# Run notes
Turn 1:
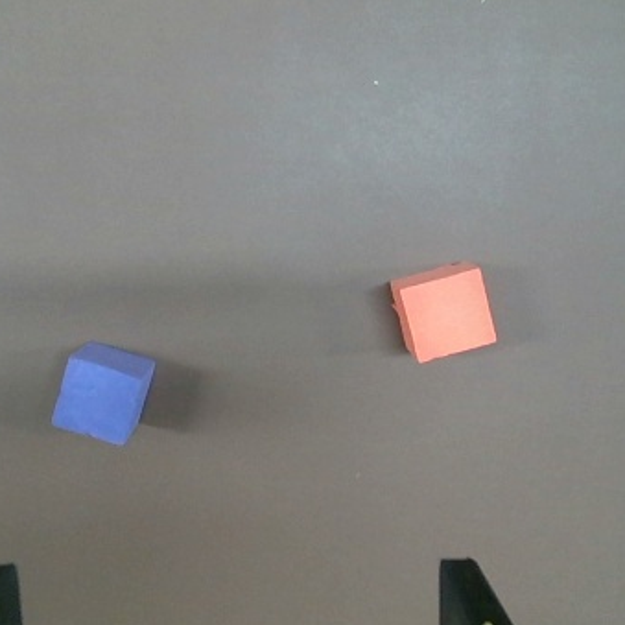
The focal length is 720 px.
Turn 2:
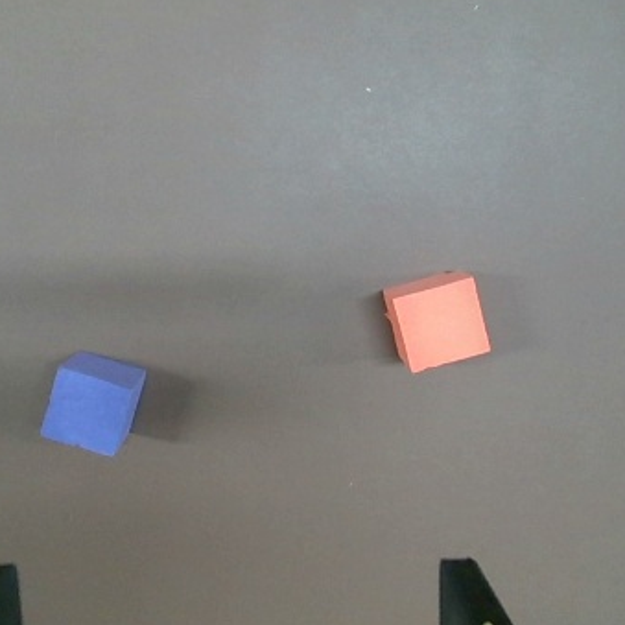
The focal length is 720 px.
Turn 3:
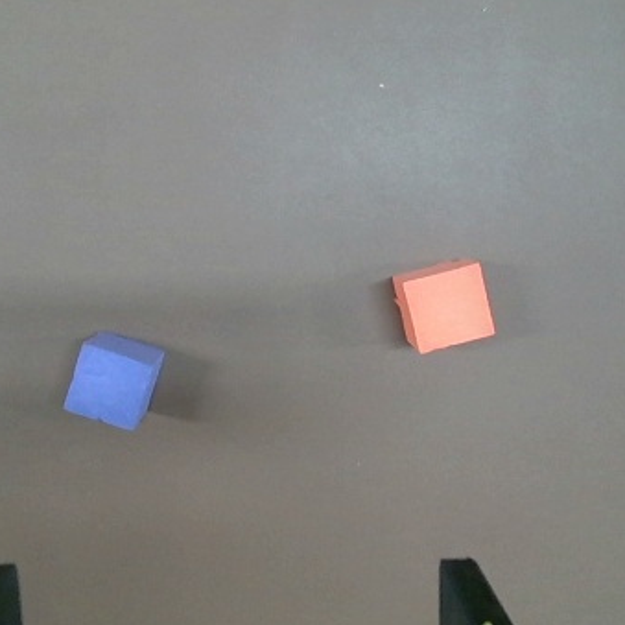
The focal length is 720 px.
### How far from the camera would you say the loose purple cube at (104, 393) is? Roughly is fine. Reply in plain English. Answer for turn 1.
56 centimeters.

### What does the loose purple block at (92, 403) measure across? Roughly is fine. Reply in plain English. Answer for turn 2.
Just about 7 centimeters.

